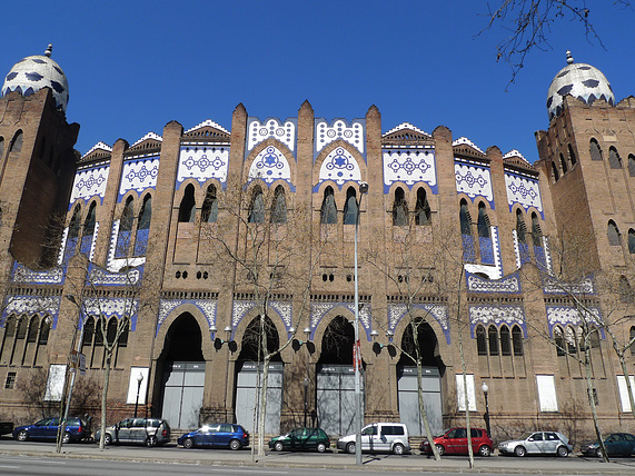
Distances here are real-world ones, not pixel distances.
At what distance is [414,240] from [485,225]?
5025mm

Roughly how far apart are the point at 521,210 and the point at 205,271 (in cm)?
1897

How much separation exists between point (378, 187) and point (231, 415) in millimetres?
14261

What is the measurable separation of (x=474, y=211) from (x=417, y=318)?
25.4ft

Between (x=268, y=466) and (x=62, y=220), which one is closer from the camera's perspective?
(x=268, y=466)

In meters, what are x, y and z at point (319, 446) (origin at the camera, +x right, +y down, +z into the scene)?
(0.09, 8.97, 21.99)

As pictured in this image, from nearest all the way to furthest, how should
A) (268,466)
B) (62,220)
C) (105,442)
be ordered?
(268,466), (105,442), (62,220)

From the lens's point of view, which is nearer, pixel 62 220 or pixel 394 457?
pixel 394 457

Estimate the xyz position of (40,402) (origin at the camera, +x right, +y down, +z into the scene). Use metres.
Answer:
(-13.14, 7.79, 24.04)

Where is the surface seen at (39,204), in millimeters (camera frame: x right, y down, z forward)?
(-16334, -1992, 29751)

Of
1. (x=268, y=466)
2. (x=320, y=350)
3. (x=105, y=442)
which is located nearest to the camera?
(x=268, y=466)

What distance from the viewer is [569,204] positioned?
1216 inches

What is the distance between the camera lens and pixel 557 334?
26031mm

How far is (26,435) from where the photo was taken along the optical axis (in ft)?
72.9

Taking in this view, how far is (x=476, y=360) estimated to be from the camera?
25335 mm

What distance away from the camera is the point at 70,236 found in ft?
98.8

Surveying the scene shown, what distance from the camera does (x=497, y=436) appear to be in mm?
23985

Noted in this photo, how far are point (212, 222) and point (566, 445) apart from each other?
20.4m

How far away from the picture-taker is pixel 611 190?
29.8 meters

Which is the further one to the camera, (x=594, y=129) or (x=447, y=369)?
(x=594, y=129)

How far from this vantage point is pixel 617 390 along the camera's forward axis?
24976 millimetres

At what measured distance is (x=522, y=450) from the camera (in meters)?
22.0

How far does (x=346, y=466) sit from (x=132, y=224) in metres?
19.1
